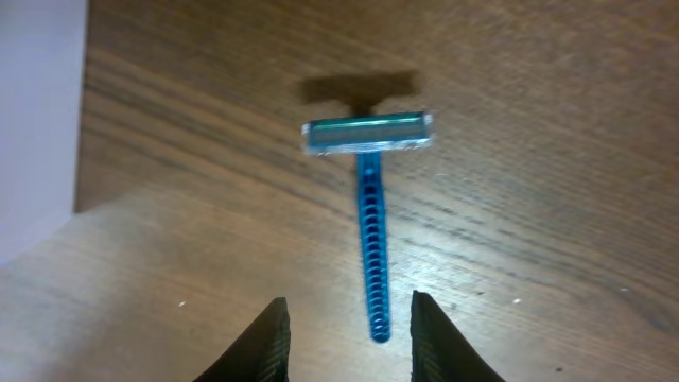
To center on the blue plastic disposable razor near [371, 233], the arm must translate right.
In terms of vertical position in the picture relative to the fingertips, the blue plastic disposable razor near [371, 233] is further up.
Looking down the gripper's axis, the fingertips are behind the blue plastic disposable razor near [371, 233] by 5.1 cm.
